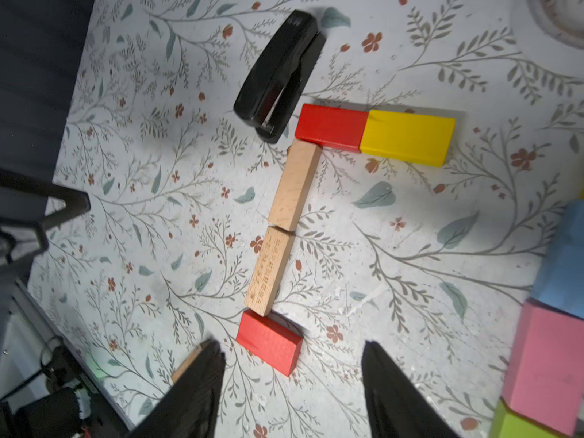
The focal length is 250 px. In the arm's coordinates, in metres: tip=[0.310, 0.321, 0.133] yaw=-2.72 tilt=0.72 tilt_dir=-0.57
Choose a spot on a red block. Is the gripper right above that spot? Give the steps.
Red block: pixel (274, 344)
Where the gripper would land: (359, 298)
Offset right in the image ≈ -0.073 m
Offset up in the image ≈ -0.042 m
Image right, in the arm's axes = (cos(yaw), sin(yaw)) = (cos(-2.72), sin(-2.72)) = (-0.912, -0.409)
Image up, in the arm's axes = (-sin(yaw), cos(yaw)) = (0.409, -0.912)
Move = offset right * image right + offset up * image up = -0.073 * (-0.912, -0.409) + (-0.042) * (0.409, -0.912) = (0.049, 0.068) m
Goal = tip + move = (0.310, 0.321) + (0.049, 0.068) = (0.359, 0.389) m
Length of the move = sqrt(0.049^2 + 0.068^2) = 0.084 m
Lined up (within 0.02 m)? 0.084 >= 0.02, so no
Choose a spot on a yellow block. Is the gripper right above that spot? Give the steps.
Yellow block: pixel (401, 135)
Where the gripper would land: (359, 298)
Offset right in the image ≈ 0.037 m
Offset up in the image ≈ 0.117 m
Image right, in the arm's axes = (cos(yaw), sin(yaw)) = (cos(-2.72), sin(-2.72)) = (-0.912, -0.409)
Image up, in the arm's axes = (-sin(yaw), cos(yaw)) = (0.409, -0.912)
Move = offset right * image right + offset up * image up = 0.037 * (-0.912, -0.409) + 0.117 * (0.409, -0.912) = (0.014, -0.122) m
Goal = tip + move = (0.310, 0.321) + (0.014, -0.122) = (0.324, 0.199) m
Length of the move = sqrt(0.014^2 + (-0.122)^2) = 0.123 m
Lined up (within 0.02 m)? 0.123 >= 0.02, so no
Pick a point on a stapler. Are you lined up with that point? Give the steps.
Stapler: pixel (279, 75)
Where the gripper would land: (359, 298)
Offset right in the image ≈ -0.052 m
Offset up in the image ≈ 0.172 m
Image right, in the arm's axes = (cos(yaw), sin(yaw)) = (cos(-2.72), sin(-2.72)) = (-0.912, -0.409)
Image up, in the arm's axes = (-sin(yaw), cos(yaw)) = (0.409, -0.912)
Move = offset right * image right + offset up * image up = -0.052 * (-0.912, -0.409) + 0.172 * (0.409, -0.912) = (0.118, -0.136) m
Goal = tip + move = (0.310, 0.321) + (0.118, -0.136) = (0.428, 0.185) m
Length of the move = sqrt(0.118^2 + (-0.136)^2) = 0.180 m
Lined up (within 0.02 m)? 0.180 >= 0.02, so no
